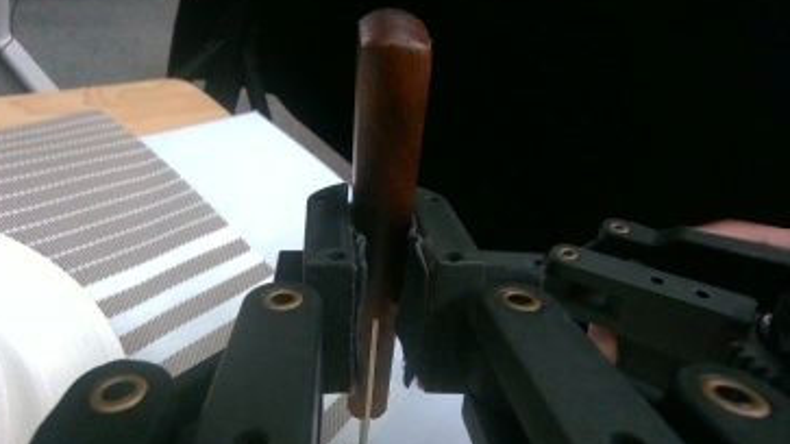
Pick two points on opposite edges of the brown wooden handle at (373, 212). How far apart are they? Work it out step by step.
Actual span ≈ 1.1 cm
Edge pixels: (353, 211), (410, 215)
Apparent span = √((410 - 353)² + (215 - 211)²) = 57 px
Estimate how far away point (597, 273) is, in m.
0.13
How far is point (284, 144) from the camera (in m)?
0.41
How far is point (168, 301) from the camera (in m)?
0.25
